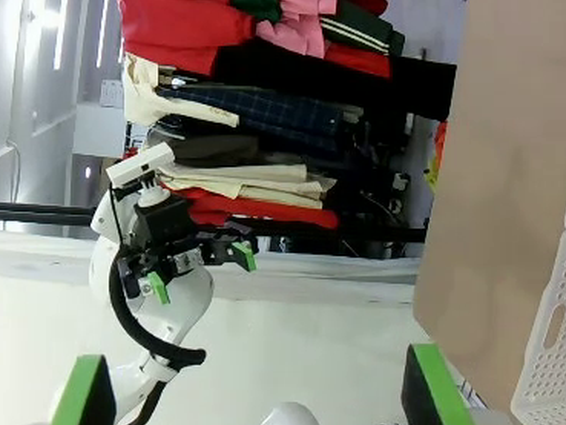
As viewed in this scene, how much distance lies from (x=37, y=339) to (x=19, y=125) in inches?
89.34

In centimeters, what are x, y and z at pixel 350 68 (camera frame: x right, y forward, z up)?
(22.4, 177.8, 47.2)

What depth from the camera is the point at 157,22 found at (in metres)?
1.662

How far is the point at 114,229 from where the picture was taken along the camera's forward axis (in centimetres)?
62.4

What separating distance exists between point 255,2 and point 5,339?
4.593ft

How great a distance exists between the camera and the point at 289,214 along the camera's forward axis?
6.505 ft

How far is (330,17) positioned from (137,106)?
2.257 ft

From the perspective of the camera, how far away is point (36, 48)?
11.634ft

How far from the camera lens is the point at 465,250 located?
82.8 centimetres

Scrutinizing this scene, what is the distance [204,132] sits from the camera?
1.827 metres

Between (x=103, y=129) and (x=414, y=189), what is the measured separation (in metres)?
3.113

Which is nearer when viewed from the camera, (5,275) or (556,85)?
(556,85)

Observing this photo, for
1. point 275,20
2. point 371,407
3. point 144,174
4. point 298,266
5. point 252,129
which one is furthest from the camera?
point 298,266

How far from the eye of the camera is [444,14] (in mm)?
2438

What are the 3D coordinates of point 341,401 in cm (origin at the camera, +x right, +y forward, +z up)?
(22.6, 203.1, -71.7)

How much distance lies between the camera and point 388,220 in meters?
2.846

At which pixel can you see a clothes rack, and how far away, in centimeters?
(264, 26), 164.6 centimeters
